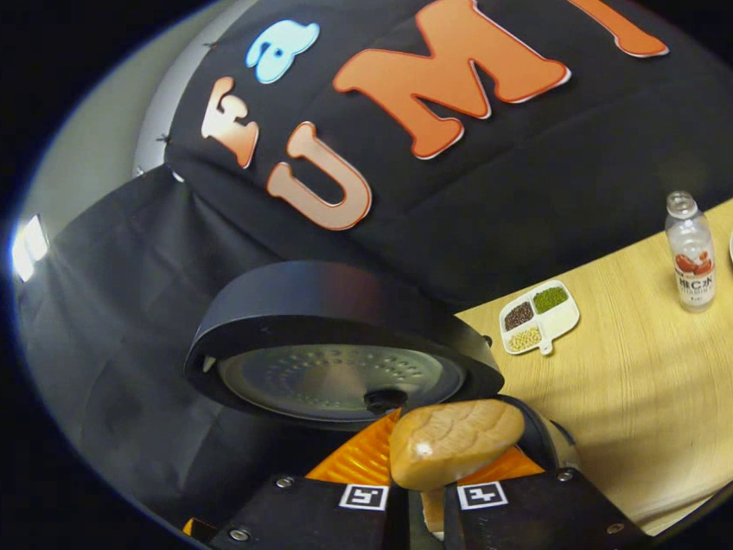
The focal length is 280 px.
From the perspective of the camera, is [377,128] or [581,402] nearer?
[581,402]

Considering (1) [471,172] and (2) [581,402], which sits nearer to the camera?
(2) [581,402]

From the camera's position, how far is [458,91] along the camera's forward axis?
36.0 cm

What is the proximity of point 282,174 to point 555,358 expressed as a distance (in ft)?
2.477

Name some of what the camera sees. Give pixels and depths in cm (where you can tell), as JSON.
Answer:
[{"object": "upright clear bottle", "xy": [691, 252]}, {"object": "wooden spoon", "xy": [455, 443], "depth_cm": 6.8}]

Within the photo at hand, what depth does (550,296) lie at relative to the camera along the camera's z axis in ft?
1.480

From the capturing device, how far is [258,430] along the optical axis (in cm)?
75.1

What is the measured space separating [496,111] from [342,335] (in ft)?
1.587

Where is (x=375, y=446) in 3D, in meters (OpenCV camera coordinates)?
(0.000, 0.082, 0.096)

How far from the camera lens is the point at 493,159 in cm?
42.7

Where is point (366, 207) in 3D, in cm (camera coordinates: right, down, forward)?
(-0.3, -17.9, 63.2)

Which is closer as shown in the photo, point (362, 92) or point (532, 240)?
point (362, 92)

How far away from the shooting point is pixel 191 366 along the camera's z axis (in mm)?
146

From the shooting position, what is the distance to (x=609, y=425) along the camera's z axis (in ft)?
0.609

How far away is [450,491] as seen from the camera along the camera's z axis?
0.060m

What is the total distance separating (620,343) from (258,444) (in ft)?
3.499

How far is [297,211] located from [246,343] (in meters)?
0.663

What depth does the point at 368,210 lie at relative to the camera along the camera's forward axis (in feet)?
2.092
